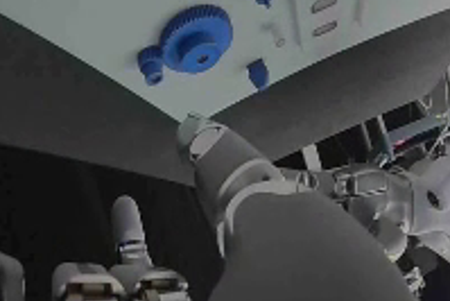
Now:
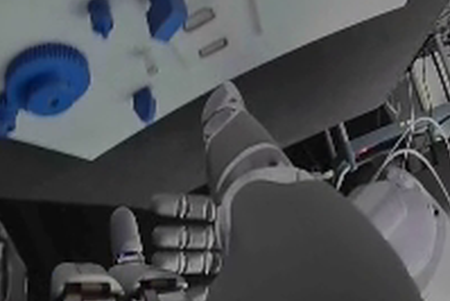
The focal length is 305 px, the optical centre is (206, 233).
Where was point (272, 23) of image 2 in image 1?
[369, 13]
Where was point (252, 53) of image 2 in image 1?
[349, 36]
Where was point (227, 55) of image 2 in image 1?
[332, 36]
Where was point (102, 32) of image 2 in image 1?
[265, 1]
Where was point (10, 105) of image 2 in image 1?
[163, 57]
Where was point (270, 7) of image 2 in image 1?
[372, 0]
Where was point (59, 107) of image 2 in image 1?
[206, 64]
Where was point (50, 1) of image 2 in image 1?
out of view
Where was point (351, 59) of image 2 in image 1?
[415, 49]
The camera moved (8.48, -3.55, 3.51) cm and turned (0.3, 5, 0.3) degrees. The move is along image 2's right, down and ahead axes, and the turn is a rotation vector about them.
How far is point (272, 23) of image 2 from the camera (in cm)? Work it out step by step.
Same point in image 1: (369, 13)
Lens distortion: too large to triangulate
Depth by eye ≈ 22.6 cm
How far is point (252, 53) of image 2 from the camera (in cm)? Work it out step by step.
Same point in image 1: (349, 36)
Lens distortion: too large to triangulate
Depth by eye ≈ 26.3 cm
